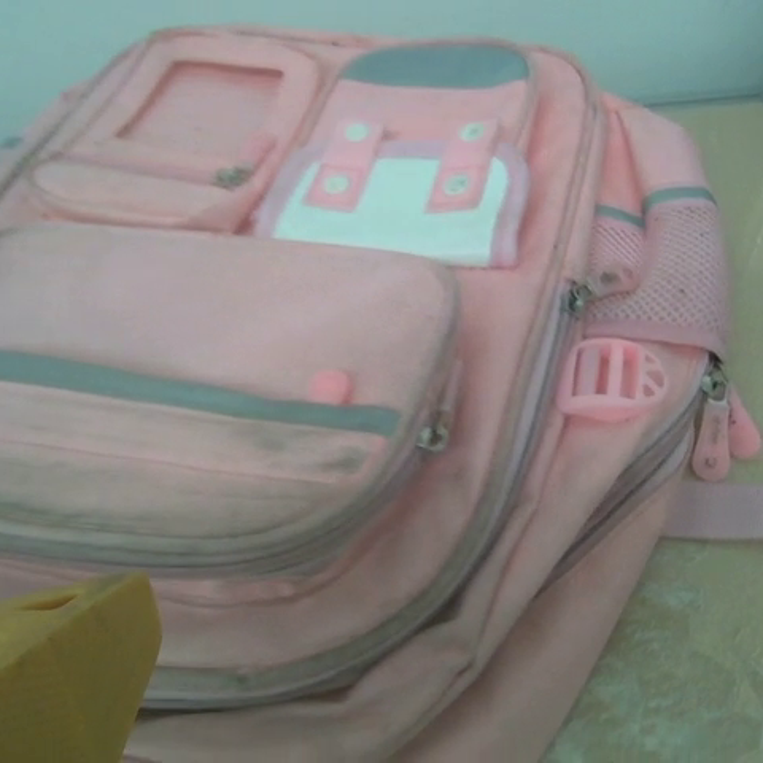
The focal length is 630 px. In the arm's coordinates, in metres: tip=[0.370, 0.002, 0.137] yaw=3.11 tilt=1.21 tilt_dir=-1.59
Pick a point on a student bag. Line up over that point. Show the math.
Student bag: pixel (323, 364)
Going straight down, the gripper lands at: (481, 709)
Gap right in the image ≈ -0.051 m
Gap up in the image ≈ 0.106 m
Image right, in the arm's axes = (cos(yaw), sin(yaw)) = (cos(3.11), sin(3.11)) = (-1.000, 0.032)
Image up, in the arm's axes = (-sin(yaw), cos(yaw)) = (-0.032, -1.000)
Move = gap right · image right + gap up · image up = -0.051 · (-1.000, 0.032) + 0.106 · (-0.032, -1.000) = (0.048, -0.108) m
Goal = tip + move = (0.370, 0.002) + (0.048, -0.108) = (0.418, -0.106) m
Distance to move = √(0.048² + (-0.108)²) = 0.118 m
Lined up before moving (within 0.02 m)? 0.118 ≥ 0.02, so no
